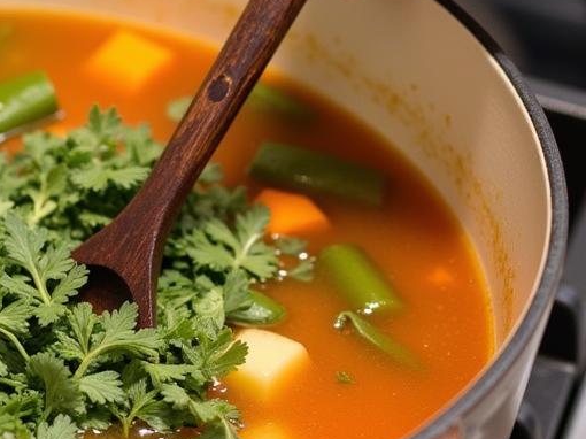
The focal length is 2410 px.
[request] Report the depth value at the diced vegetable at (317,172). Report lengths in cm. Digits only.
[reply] 57.7
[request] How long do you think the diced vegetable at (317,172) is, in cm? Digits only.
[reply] 3.2
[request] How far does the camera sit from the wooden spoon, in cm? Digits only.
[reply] 52.7
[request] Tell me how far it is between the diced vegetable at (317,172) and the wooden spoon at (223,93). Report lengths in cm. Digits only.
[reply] 5.9
